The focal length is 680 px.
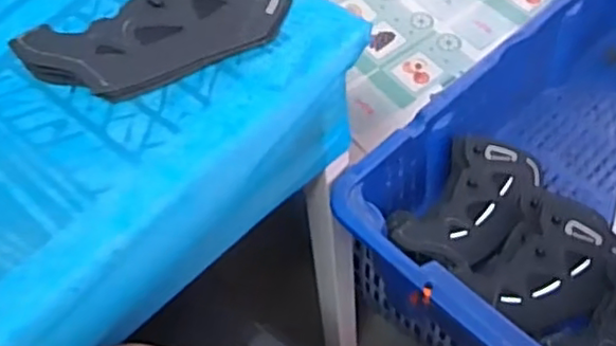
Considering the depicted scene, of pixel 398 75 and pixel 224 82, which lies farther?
pixel 398 75

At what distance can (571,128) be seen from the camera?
968 mm

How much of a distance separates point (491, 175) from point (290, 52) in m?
0.365

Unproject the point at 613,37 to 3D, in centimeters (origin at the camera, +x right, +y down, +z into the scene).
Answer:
(49.2, -21.8, 107.8)

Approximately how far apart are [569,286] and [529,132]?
27.8 cm

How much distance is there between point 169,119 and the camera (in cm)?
54.0

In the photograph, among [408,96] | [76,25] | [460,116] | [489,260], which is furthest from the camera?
[408,96]

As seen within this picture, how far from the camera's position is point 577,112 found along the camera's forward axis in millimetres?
982

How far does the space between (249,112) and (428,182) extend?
1.334 feet

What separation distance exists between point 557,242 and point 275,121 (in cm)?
40.5

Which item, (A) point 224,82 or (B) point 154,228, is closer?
(B) point 154,228

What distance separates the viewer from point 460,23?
112.4cm

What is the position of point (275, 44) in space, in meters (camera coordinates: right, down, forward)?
(-0.027, -0.109, 0.579)

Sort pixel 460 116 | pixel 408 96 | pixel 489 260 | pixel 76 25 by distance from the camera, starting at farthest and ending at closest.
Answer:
pixel 408 96 > pixel 460 116 > pixel 489 260 > pixel 76 25

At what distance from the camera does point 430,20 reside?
44.51 inches

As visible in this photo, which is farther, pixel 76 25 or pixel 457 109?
pixel 457 109

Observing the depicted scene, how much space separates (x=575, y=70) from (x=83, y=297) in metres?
0.832

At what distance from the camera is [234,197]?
549mm

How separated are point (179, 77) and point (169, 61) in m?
0.015

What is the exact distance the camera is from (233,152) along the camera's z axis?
522 mm

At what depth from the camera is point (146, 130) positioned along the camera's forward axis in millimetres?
535

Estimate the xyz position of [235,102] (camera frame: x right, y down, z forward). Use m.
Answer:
(-0.058, -0.057, 0.543)

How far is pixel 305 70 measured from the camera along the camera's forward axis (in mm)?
558
